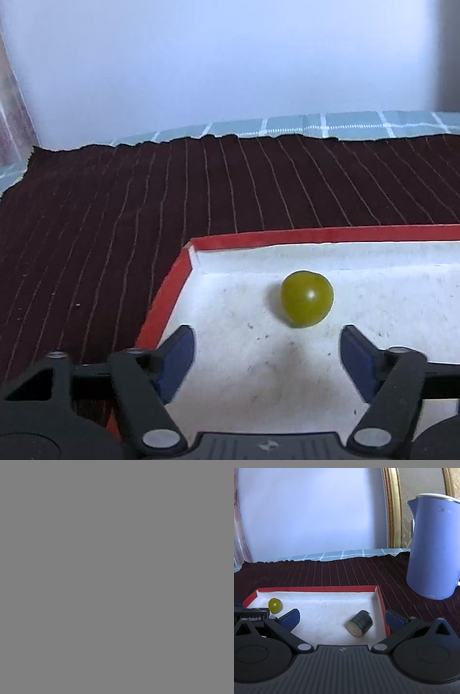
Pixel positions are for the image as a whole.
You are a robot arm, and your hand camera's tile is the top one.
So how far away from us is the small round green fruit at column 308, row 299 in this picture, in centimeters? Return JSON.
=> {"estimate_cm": 20.9}
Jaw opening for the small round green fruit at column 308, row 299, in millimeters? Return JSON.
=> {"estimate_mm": 32}
